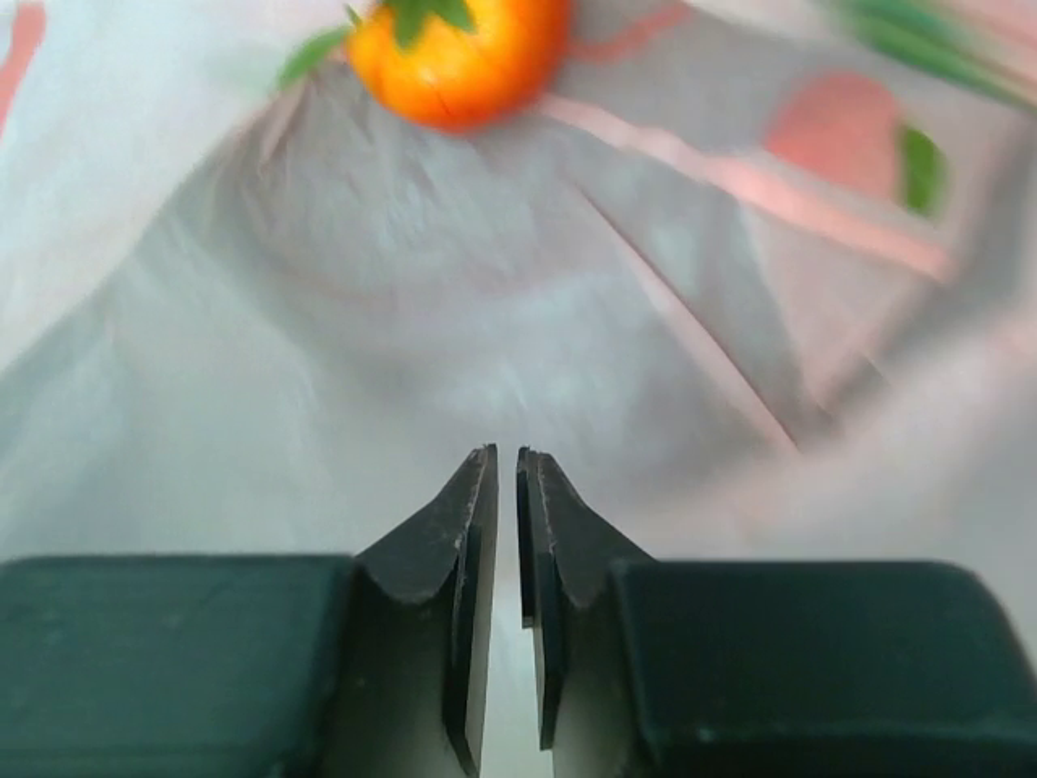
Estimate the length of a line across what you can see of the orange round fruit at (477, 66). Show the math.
Physical size ≈ 8.1 cm
Edge pixels: (352, 66), (559, 66)
Size in the image = 559 - 352 = 207 px
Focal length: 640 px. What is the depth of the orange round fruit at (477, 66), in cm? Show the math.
Distance = focal length * physical size / size in the image = 640 * 8.1 / 207 = 25.0 cm
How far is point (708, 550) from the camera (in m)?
0.24
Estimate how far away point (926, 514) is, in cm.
22.1
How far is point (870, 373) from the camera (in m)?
0.22
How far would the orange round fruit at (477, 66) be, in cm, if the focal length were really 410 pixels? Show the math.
Distance = focal length * physical size / size in the image = 410 * 8.1 / 207 = 16.0 cm
